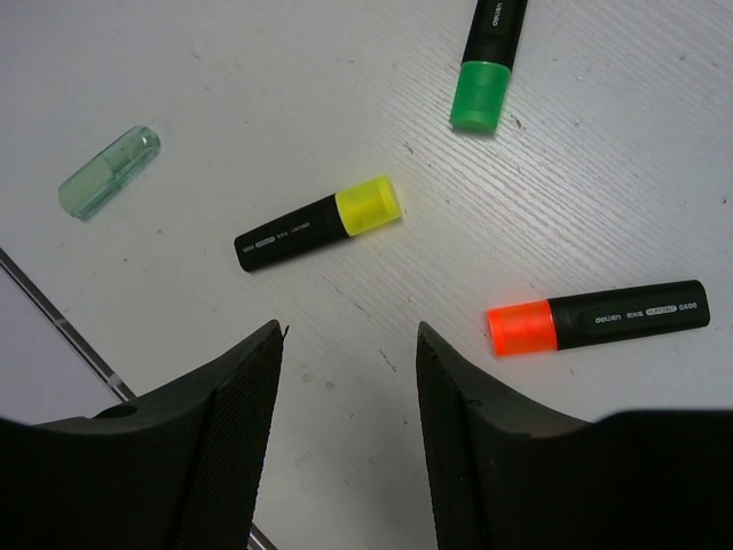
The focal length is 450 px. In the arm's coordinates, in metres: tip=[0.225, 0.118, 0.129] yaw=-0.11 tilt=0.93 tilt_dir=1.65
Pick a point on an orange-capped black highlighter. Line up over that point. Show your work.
Orange-capped black highlighter: pixel (596, 317)
Going straight down, the gripper lands at: (405, 313)
Gap right in the picture ≈ 0.099 m
Gap up in the picture ≈ 0.001 m
Picture right, in the arm's axes = (cos(yaw), sin(yaw)) = (cos(-0.11), sin(-0.11)) = (0.994, -0.110)
Picture up, in the arm's axes = (-sin(yaw), cos(yaw)) = (0.110, 0.994)
Move = gap right × picture right + gap up × picture up = 0.099 × (0.994, -0.110) + 0.001 × (0.110, 0.994) = (0.099, -0.010) m
Target = tip + move = (0.225, 0.118) + (0.099, -0.010) = (0.324, 0.108) m
Length of the move = √(0.099² + (-0.010)²) = 0.100 m
Lined up to begin with (within 0.02 m)? 0.100 ≥ 0.02, so no
